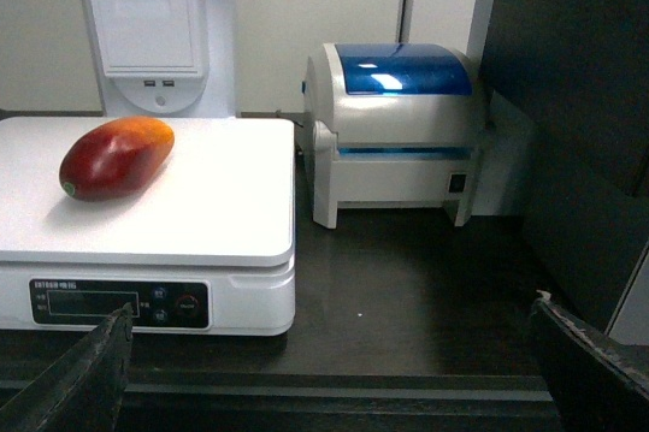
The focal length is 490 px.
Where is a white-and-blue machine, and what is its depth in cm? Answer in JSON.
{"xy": [399, 131], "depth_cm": 48.1}
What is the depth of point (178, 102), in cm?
64.3
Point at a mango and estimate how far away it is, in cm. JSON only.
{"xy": [116, 158], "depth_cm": 37.8}
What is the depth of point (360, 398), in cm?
37.6
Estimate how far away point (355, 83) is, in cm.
47.9
